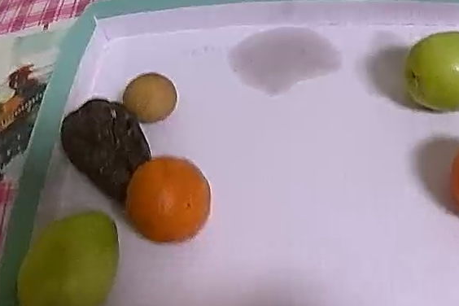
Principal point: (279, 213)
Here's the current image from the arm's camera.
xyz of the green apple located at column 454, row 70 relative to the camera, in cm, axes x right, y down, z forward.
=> (8.0, -7.1, 20.9)
